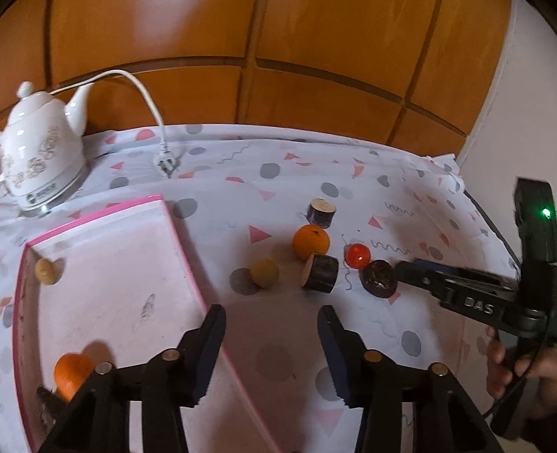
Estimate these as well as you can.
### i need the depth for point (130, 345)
roughly 5.6 inches

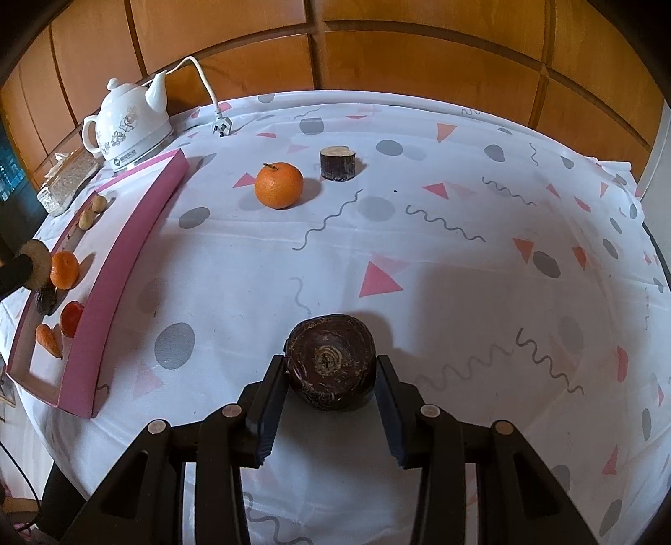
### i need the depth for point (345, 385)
roughly 4.0 inches

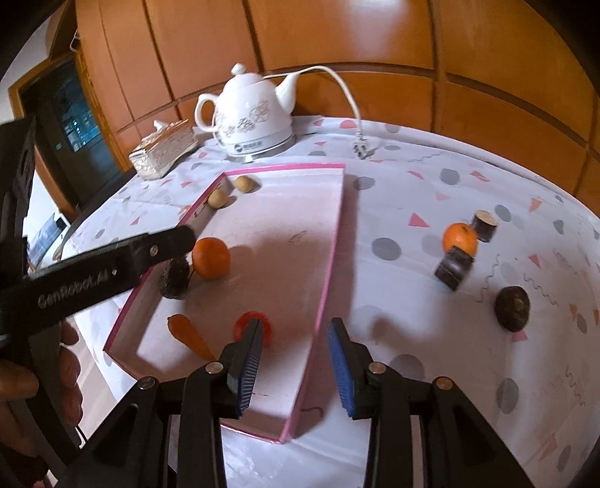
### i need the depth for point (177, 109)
roughly 23.3 inches

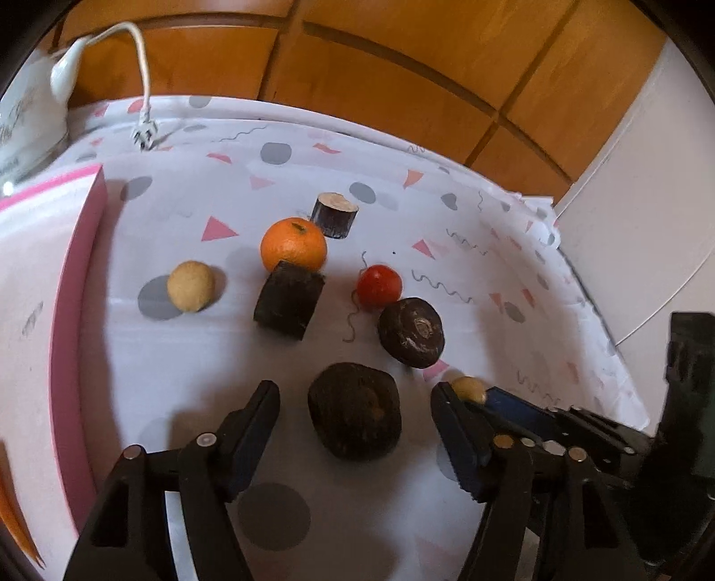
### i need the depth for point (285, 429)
roughly 4.5 inches

